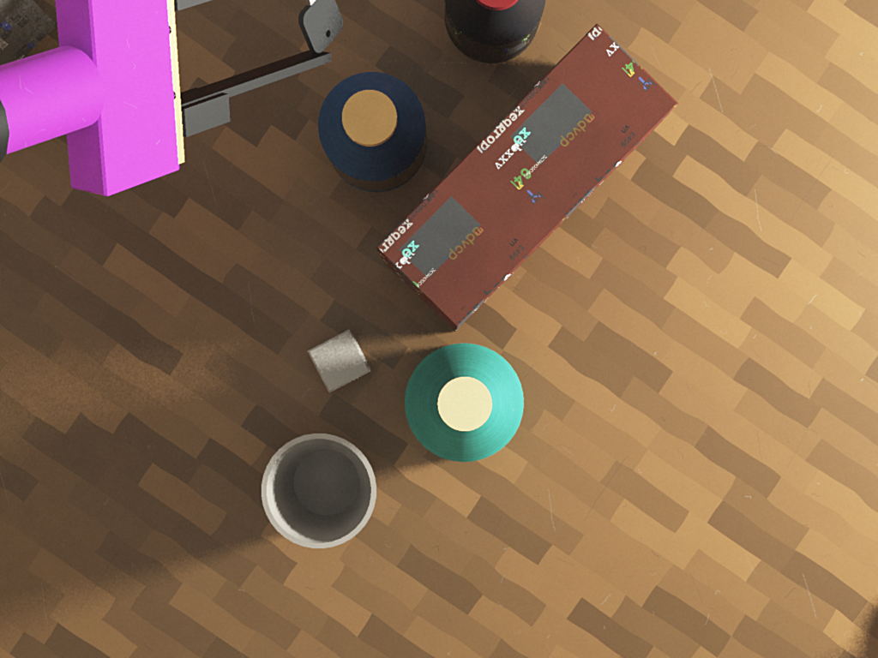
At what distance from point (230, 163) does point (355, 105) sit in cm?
19.3

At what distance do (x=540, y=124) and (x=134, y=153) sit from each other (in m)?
0.223

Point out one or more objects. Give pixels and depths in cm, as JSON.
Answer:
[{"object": "box", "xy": [526, 177], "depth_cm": 142.8}, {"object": "cup", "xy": [318, 490], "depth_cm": 164.1}]

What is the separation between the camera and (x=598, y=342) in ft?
5.400

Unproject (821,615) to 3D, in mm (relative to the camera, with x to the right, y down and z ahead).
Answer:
(233, 174, 1644)

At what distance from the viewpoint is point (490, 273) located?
1428 millimetres

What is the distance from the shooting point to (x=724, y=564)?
1644 millimetres

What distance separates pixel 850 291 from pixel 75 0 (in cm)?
56.3

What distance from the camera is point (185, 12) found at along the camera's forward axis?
5.407 feet

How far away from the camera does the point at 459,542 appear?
1645mm

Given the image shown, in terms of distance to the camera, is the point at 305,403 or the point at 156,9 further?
the point at 305,403

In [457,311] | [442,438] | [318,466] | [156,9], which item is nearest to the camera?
[156,9]

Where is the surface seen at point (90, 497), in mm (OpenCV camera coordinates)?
(-212, 103, 1645)

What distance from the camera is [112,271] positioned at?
1646 mm

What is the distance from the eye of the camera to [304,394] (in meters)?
1.646

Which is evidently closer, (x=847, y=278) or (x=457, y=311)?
(x=457, y=311)

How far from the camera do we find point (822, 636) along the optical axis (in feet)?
5.394

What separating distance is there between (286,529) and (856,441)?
359mm
